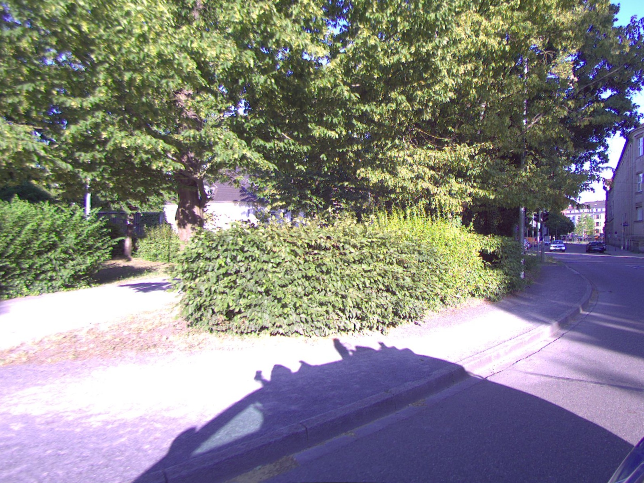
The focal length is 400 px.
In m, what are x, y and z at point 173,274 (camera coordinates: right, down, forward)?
(-1.85, 0.40, 5.08)

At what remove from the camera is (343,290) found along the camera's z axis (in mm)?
5411

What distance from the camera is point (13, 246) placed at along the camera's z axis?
8.85m

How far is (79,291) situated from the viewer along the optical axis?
31.8ft

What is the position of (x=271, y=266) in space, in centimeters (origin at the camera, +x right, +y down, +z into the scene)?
(-73, 35, 584)

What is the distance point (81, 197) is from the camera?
5645 millimetres

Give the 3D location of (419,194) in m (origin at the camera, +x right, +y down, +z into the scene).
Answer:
(2.69, -1.24, 10.91)

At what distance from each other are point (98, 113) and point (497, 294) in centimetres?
840

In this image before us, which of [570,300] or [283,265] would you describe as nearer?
[283,265]

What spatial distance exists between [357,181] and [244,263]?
9.78ft

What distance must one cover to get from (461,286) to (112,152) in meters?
6.36

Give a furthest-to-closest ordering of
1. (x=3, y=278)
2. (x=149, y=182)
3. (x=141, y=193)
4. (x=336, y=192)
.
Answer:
(x=336, y=192) → (x=3, y=278) → (x=141, y=193) → (x=149, y=182)

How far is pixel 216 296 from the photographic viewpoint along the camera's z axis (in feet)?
17.2

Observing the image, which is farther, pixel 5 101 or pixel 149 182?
pixel 149 182

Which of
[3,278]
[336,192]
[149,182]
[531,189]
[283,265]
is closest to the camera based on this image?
[283,265]

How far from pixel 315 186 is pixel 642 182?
53788 mm

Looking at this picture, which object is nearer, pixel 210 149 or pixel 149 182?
pixel 210 149

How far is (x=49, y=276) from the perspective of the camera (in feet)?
31.7

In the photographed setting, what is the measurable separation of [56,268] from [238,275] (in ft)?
23.4

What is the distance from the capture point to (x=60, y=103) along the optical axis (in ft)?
12.4

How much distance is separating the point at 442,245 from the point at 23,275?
914 centimetres

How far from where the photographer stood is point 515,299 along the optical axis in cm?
900

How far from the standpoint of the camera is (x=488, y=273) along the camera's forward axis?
28.4ft
